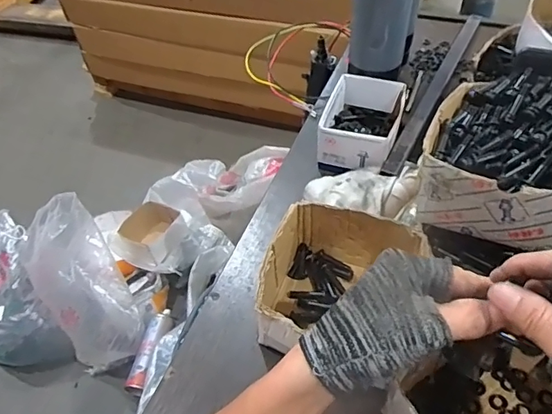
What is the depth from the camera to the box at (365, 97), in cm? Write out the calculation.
Edge pixels: (354, 74), (354, 169)
True size across the view ≈ 12.3 cm
Apparent size = 169 − 74 = 95 px
Focal length ≈ 480 px
Depth = focal length × true size ÷ apparent size = 480 × 12.3 ÷ 95 = 62.1 cm
